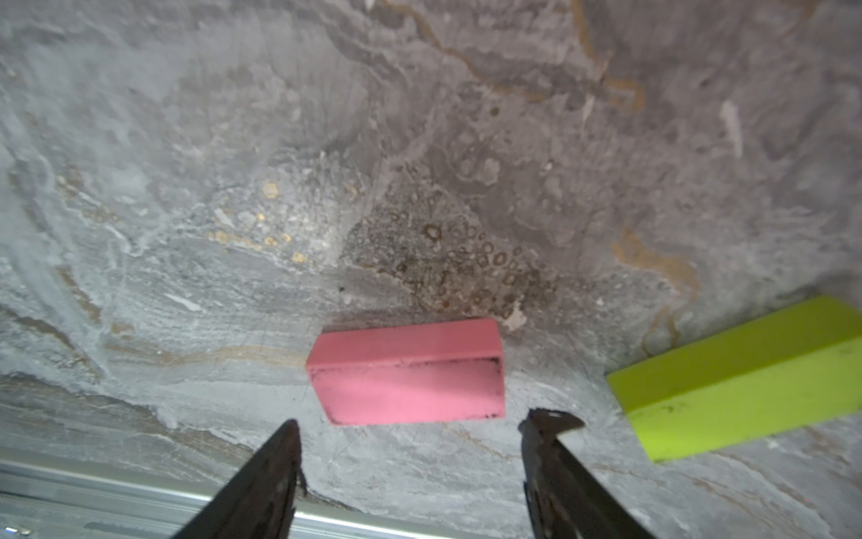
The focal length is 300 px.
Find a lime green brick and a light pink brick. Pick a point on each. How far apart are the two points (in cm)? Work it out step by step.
Lime green brick: pixel (742, 383), depth ≈ 8.1 cm
Light pink brick: pixel (407, 373), depth ≈ 8.8 cm
Offset across the image ≈ 9.1 cm
Depth offset = 8.8 − 8.1 = 0.7 cm
Straight-line distance = √(offset across the image² + depth offset²) = √(9.1² + 0.7²) = 9.1 cm
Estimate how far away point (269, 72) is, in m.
0.067
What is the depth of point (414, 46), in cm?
6.2
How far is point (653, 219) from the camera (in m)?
0.077
